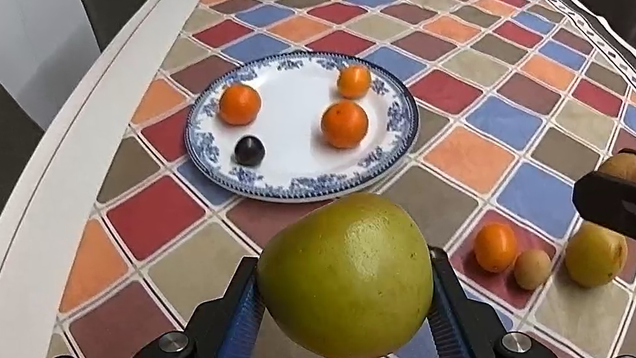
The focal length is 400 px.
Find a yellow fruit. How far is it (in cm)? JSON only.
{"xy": [595, 253], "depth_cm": 22.9}
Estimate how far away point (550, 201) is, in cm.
30.9
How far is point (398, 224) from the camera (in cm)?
9.9
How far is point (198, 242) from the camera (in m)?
0.277
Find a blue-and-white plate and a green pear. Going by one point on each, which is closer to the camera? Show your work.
Blue-and-white plate: pixel (296, 86), depth ≈ 41.0 cm
Green pear: pixel (346, 276), depth ≈ 8.8 cm
Comparison: 8.8 < 41.0
Closer to the camera: green pear
